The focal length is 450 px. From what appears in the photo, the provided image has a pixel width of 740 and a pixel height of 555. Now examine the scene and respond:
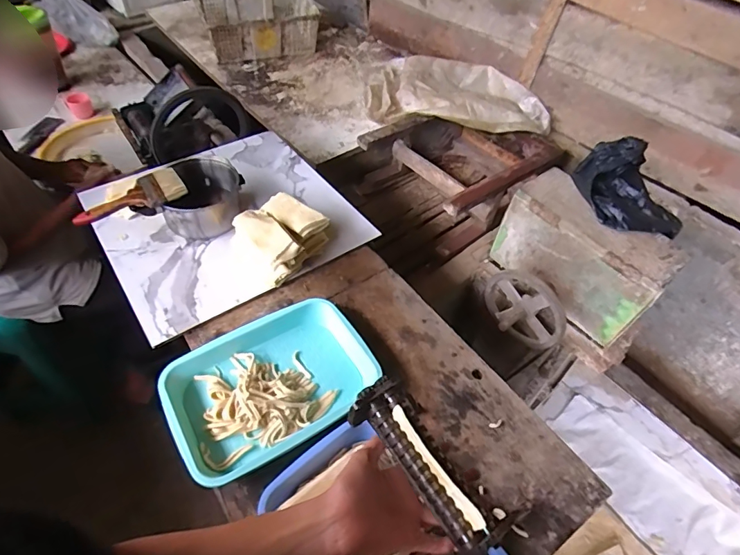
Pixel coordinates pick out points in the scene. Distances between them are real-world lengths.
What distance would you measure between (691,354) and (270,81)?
1909 mm

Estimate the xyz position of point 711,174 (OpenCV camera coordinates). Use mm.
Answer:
(1071, -325, 1431)

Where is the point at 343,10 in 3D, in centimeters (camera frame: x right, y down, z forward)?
(-13.1, -128.2, 216.9)

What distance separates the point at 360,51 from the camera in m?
2.03

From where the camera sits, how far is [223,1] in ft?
6.54

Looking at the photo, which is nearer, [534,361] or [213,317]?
[213,317]

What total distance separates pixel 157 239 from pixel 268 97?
1.03 meters

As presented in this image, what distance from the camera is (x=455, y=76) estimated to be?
1.78 metres

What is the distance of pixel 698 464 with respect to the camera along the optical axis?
140.0cm

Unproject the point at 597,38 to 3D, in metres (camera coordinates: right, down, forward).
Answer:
(0.734, -0.772, 1.466)

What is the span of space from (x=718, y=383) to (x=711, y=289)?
1.312 ft

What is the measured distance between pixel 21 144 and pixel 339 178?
104.3 cm

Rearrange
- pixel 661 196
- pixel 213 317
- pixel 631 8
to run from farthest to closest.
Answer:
pixel 661 196, pixel 631 8, pixel 213 317

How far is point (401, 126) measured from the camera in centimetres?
152.7

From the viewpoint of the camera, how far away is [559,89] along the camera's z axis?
64.51 inches

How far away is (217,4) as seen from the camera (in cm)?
193.9

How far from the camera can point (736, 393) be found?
1635mm

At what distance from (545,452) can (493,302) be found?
18.63 inches

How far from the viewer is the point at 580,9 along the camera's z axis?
57.88 inches

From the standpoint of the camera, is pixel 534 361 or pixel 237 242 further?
pixel 534 361

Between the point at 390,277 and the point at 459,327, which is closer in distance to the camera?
the point at 390,277

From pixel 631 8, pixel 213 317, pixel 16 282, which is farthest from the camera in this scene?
pixel 631 8

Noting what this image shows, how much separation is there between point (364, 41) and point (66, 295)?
1617mm
